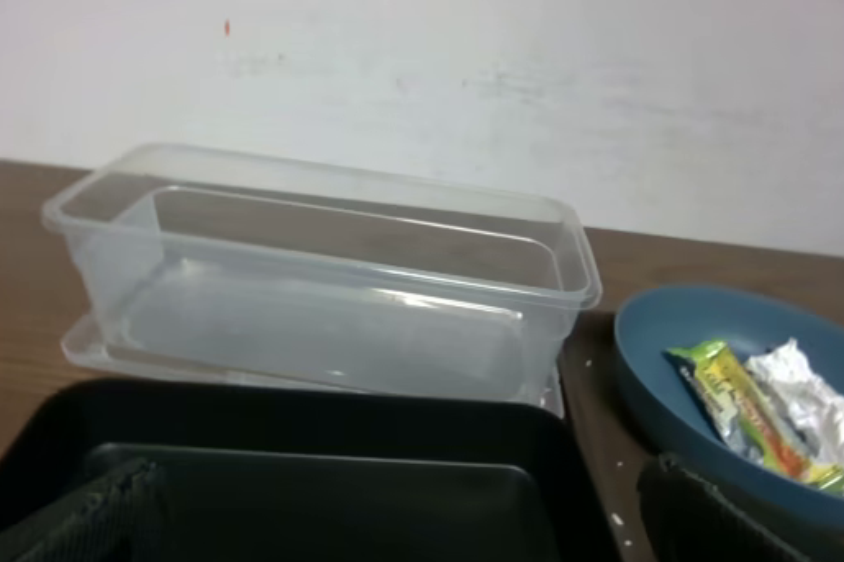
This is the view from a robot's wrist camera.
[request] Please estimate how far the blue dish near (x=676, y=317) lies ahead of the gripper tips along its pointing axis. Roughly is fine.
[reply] about 29cm
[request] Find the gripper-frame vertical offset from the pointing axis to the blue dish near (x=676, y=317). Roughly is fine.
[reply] 12cm down
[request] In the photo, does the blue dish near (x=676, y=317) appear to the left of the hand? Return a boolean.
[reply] false
